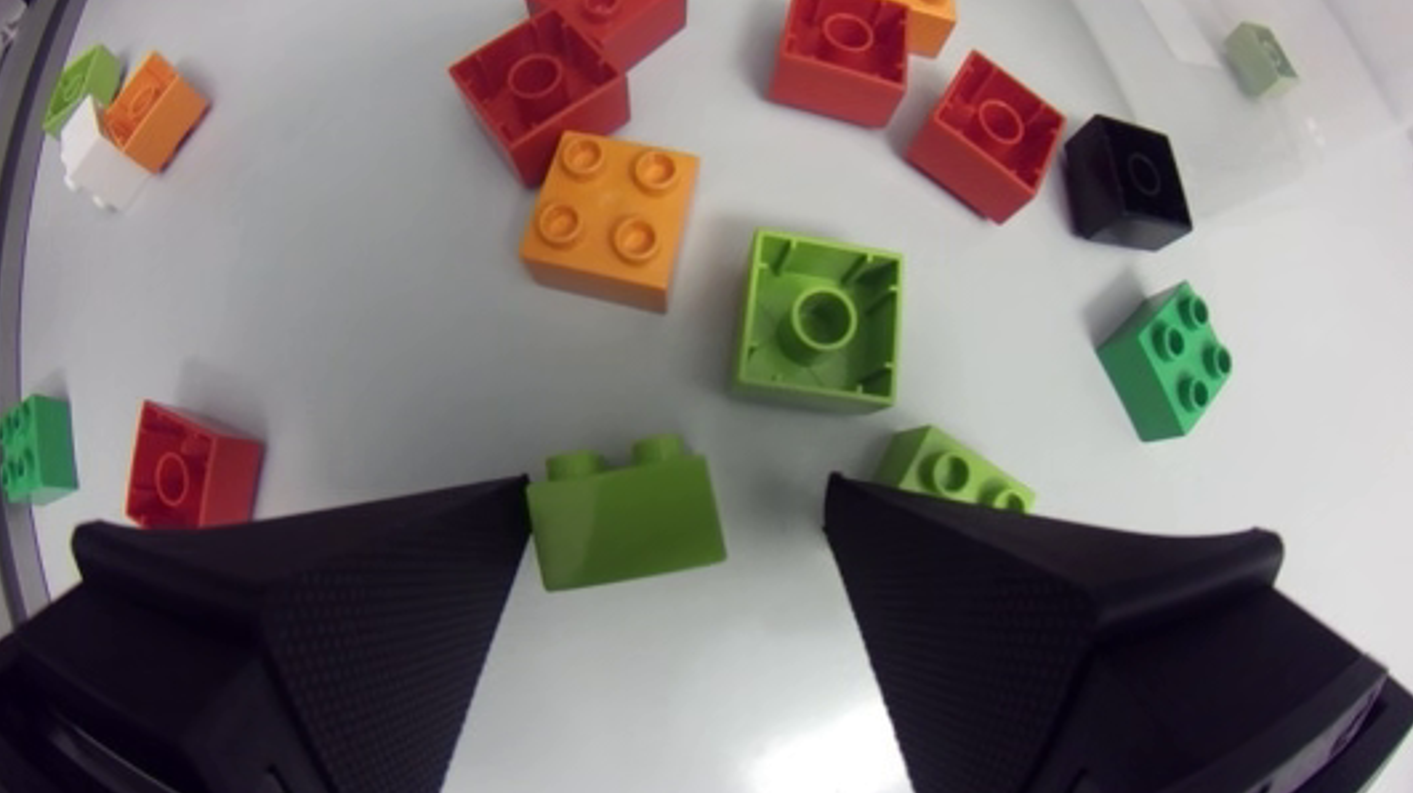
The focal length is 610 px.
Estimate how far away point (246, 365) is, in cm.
13.2
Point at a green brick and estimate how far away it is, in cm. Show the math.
Pixel: (626, 517)
Opposite edges: (534, 529), (714, 494)
Size in the image = √((714 − 534)² + (529 − 494)²) = 183 px
Physical size ≈ 3.1 cm
Depth = focal length × physical size ÷ size in the image = 610 × 3.1 ÷ 183 = 10.3 cm
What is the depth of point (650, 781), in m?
0.112
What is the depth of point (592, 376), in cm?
13.4
